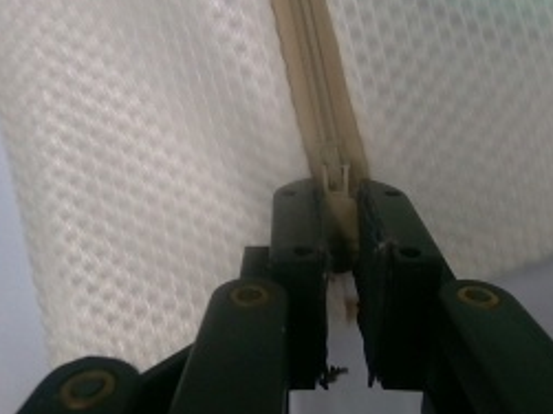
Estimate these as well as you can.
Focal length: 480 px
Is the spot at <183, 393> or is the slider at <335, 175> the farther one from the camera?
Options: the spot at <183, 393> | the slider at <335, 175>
the slider at <335, 175>
